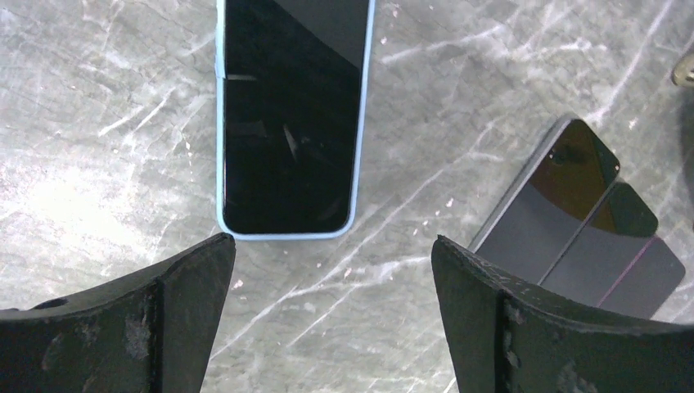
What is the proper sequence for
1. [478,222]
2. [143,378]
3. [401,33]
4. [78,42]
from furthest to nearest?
[478,222] → [401,33] → [78,42] → [143,378]

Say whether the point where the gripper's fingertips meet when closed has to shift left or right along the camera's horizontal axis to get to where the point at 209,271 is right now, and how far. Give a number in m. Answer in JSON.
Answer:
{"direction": "left", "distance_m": 0.041}

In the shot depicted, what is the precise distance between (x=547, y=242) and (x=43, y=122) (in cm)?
31.3

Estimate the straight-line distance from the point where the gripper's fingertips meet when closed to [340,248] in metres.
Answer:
0.07

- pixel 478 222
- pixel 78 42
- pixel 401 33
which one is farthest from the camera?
pixel 478 222

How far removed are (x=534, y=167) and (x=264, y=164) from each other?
0.18 metres

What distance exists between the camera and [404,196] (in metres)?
0.23

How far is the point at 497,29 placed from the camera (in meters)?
0.22

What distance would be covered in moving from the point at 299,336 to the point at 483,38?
219mm

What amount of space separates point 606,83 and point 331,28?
0.21 m

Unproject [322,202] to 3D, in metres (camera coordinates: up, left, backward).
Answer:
(-0.002, 0.013, -0.197)

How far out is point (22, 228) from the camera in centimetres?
16.8

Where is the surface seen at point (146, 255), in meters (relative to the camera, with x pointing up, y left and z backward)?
(-0.031, 0.107, -0.188)

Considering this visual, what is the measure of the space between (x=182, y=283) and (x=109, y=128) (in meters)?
0.11

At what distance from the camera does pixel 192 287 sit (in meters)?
0.11

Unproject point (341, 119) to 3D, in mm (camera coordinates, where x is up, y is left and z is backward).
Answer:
(42, 2, -188)

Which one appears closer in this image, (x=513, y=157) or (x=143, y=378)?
(x=143, y=378)

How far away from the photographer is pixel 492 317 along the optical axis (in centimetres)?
8.6

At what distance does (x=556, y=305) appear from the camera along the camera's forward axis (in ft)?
0.25

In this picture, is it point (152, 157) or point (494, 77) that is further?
point (494, 77)

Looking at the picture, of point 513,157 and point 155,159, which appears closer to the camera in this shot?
point 155,159

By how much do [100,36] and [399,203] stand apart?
0.18 metres

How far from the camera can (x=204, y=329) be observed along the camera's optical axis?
4.67 inches

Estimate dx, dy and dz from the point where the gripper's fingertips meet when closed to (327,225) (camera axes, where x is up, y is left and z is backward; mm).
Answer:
(2, 4, -52)

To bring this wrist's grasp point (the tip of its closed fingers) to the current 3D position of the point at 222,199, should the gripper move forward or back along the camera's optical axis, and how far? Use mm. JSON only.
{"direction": "forward", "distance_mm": 31}

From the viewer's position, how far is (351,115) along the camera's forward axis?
189 mm

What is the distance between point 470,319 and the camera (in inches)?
4.00
